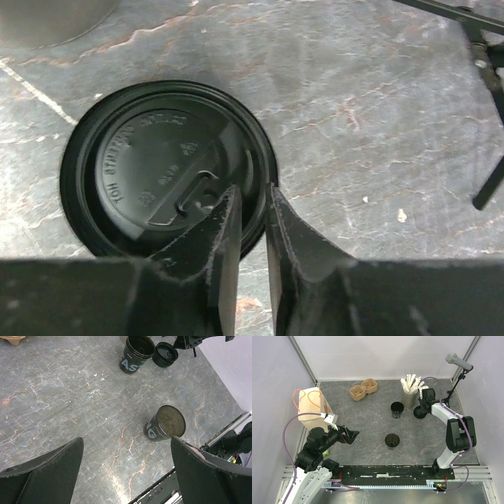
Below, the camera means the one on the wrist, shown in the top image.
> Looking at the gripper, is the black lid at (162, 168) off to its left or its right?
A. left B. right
A
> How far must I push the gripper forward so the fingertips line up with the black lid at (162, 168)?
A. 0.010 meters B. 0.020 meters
B
